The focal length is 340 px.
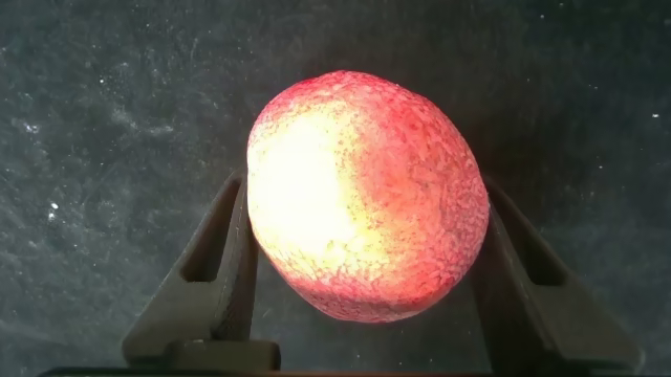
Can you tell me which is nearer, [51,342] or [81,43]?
[81,43]

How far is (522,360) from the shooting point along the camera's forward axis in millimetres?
80

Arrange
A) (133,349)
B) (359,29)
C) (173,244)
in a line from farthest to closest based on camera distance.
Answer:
1. (173,244)
2. (359,29)
3. (133,349)

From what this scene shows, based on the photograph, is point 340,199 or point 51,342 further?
point 51,342

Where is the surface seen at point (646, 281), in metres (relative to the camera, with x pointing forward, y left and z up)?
(0.147, -0.137, -0.039)

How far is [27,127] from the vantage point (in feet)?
0.39

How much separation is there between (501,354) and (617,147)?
87 mm

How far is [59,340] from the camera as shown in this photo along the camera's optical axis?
0.17 metres

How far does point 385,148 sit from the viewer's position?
0.08 meters

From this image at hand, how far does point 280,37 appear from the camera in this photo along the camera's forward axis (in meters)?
0.10

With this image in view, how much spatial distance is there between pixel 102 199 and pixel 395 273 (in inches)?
4.69

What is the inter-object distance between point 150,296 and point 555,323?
0.16 metres

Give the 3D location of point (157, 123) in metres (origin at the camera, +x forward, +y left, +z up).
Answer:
(0.118, 0.061, 0.024)

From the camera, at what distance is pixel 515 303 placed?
0.08m

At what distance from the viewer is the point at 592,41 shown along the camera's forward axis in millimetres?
104

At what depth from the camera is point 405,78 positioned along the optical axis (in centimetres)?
11.0

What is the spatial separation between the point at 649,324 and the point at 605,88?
0.12 meters

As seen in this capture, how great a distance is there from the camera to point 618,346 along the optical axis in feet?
0.23

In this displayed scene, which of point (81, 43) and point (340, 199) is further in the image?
point (81, 43)

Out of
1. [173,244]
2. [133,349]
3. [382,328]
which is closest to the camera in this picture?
[133,349]

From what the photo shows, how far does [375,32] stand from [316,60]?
0.02m

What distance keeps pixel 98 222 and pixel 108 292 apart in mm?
39

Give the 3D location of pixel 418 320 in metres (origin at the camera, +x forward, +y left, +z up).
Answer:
(0.163, -0.041, -0.062)
